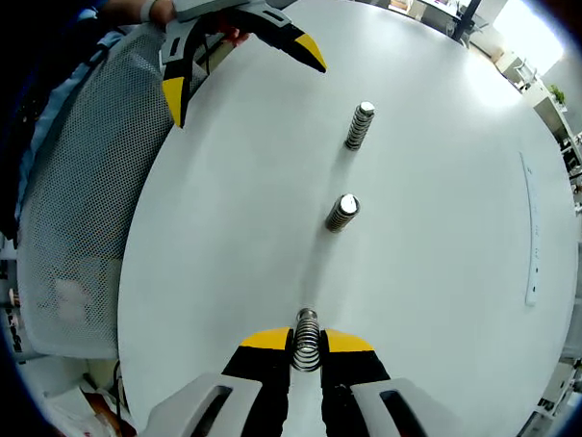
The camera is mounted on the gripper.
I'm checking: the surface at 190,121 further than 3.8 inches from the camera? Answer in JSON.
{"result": true}

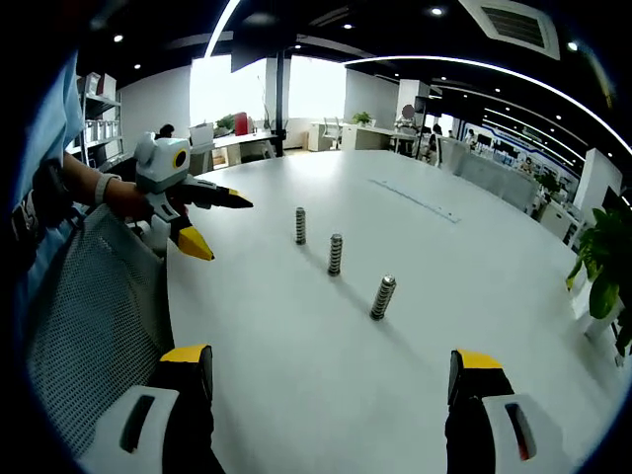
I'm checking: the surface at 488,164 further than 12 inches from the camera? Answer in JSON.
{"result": true}

